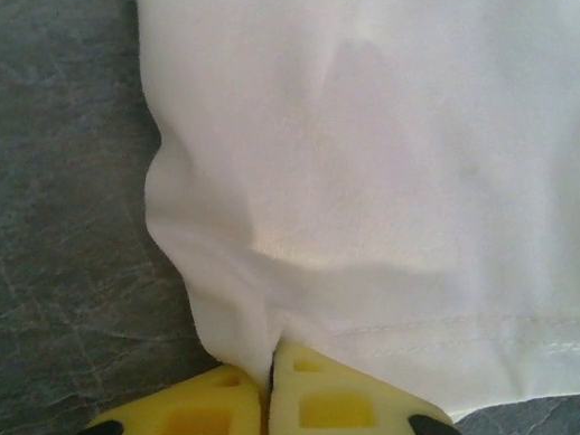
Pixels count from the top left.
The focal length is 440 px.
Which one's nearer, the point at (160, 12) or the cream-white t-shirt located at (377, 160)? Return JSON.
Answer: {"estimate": "point at (160, 12)"}
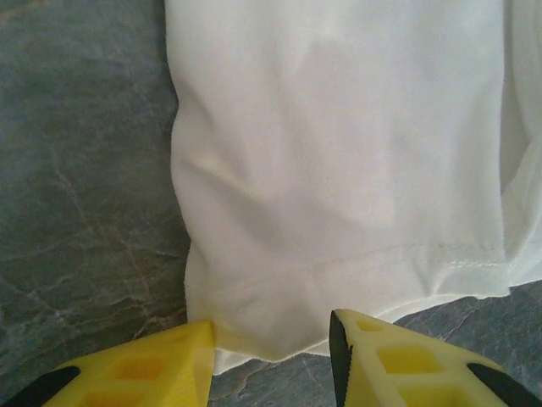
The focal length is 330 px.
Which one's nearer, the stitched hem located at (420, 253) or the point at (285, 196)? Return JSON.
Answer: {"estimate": "point at (285, 196)"}
